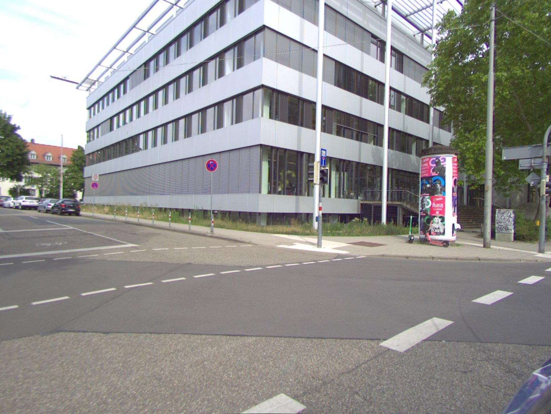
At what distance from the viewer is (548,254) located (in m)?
13.3

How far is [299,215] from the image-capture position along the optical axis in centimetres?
2842

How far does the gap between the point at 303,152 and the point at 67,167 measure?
2852 inches

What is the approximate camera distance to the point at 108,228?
17453 mm

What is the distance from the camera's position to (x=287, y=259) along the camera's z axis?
9.57m

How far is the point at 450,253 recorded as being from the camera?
11.8 meters

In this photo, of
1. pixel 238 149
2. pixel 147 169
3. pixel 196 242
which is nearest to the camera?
pixel 196 242

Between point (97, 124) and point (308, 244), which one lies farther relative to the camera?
point (97, 124)

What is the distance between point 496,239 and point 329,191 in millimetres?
12066

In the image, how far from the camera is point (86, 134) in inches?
2259

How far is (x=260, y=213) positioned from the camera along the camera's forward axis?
75.8ft

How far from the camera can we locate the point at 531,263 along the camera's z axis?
1075 centimetres

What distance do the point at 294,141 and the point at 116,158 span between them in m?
29.7

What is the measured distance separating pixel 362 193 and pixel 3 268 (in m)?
29.9

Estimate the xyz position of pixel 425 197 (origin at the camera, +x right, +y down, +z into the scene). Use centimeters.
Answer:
(662, -39, 1526)

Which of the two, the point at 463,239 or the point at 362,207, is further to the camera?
the point at 362,207

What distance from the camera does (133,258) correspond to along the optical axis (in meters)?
8.76

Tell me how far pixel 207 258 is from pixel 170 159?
2501 cm

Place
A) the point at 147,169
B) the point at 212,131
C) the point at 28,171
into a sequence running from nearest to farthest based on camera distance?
1. the point at 212,131
2. the point at 147,169
3. the point at 28,171

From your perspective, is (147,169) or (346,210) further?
(147,169)

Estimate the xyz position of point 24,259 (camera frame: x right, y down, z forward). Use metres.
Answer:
(-6.35, 1.27, 8.52)

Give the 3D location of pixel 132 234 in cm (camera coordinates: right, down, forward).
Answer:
(-641, 118, 1517)

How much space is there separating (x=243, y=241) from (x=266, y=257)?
4690 mm
